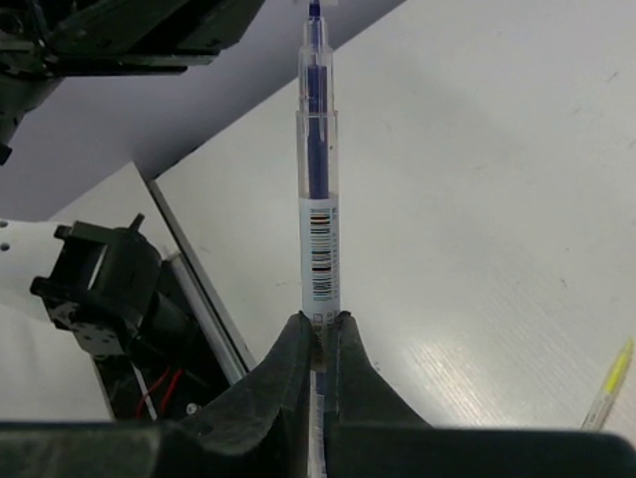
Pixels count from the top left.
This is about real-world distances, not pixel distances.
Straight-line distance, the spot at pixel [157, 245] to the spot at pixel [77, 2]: 0.471 m.
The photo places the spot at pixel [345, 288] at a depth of 0.484 m.
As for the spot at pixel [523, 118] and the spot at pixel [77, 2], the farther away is the spot at pixel [523, 118].
